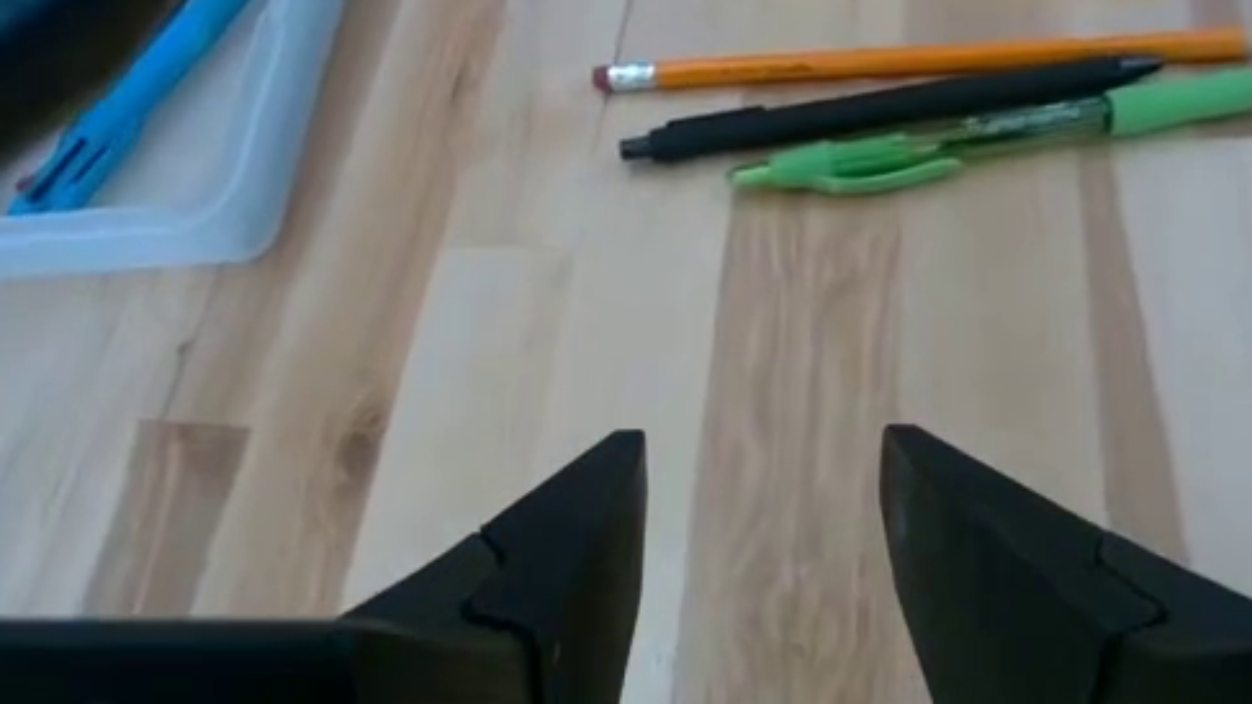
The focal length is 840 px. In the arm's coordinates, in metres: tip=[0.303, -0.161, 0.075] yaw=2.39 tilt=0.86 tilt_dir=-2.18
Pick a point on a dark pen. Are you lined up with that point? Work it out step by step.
Dark pen: pixel (895, 106)
Going straight down, the gripper lands at: (807, 595)
Offset right in the image ≈ 0.033 m
Offset up in the image ≈ 0.126 m
Image right, in the arm's axes = (cos(yaw), sin(yaw)) = (cos(2.39), sin(2.39)) = (-0.731, 0.683)
Image up, in the arm's axes = (-sin(yaw), cos(yaw)) = (-0.683, -0.731)
Move = offset right * image right + offset up * image up = 0.033 * (-0.731, 0.683) + 0.126 * (-0.683, -0.731) = (-0.110, -0.070) m
New position = tip + move = (0.303, -0.161) + (-0.110, -0.070) = (0.193, -0.231) m
Length of the move = sqrt((-0.110)^2 + (-0.070)^2) = 0.130 m
Lined up (within 0.02 m)? 0.130 >= 0.02, so no
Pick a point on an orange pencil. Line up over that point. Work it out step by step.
Orange pencil: pixel (931, 52)
Going straight down, the gripper lands at: (807, 595)
Offset right in the image ≈ 0.045 m
Offset up in the image ≈ 0.144 m
Image right, in the arm's axes = (cos(yaw), sin(yaw)) = (cos(2.39), sin(2.39)) = (-0.731, 0.683)
Image up, in the arm's axes = (-sin(yaw), cos(yaw)) = (-0.683, -0.731)
Move = offset right * image right + offset up * image up = 0.045 * (-0.731, 0.683) + 0.144 * (-0.683, -0.731) = (-0.131, -0.075) m
New position = tip + move = (0.303, -0.161) + (-0.131, -0.075) = (0.172, -0.236) m
Length of the move = sqrt((-0.131)^2 + (-0.075)^2) = 0.151 m
Already lined up (within 0.02 m)? 0.151 >= 0.02, so no
